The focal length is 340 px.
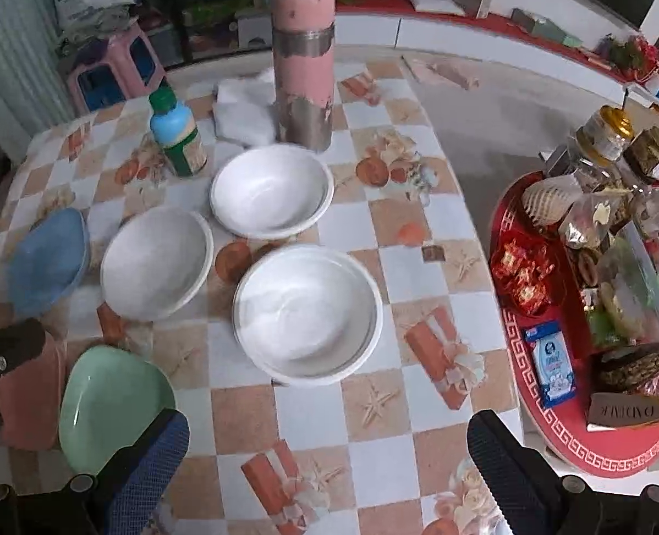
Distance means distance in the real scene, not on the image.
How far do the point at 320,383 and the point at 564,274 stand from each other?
1.805ft

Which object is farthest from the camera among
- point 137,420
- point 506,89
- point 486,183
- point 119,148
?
point 506,89

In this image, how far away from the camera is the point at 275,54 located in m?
0.306

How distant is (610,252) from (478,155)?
862 mm

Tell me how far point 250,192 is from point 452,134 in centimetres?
117.0

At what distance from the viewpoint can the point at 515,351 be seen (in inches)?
20.40

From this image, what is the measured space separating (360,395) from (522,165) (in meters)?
1.345

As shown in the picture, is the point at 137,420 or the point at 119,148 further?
the point at 119,148

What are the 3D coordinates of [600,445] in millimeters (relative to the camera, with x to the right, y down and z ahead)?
(539, 324, 435)

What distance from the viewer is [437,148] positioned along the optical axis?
44.1 centimetres

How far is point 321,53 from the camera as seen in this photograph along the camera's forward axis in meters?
0.298

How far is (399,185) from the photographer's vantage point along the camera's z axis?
1.338 ft

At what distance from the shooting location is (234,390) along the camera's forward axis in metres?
0.299

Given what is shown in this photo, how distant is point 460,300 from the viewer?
0.341m

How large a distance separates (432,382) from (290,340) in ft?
0.477

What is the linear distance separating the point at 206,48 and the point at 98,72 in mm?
536

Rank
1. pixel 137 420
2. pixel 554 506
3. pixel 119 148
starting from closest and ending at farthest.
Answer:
pixel 554 506, pixel 137 420, pixel 119 148

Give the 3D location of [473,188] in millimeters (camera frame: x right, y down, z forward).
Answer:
(525, -304, 1150)

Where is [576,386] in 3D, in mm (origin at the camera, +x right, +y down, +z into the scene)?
(472, 207, 487)

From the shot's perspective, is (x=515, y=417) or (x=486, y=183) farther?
(x=486, y=183)

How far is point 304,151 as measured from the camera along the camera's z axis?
37.8 centimetres

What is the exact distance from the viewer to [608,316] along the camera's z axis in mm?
494

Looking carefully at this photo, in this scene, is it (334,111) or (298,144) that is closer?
(298,144)
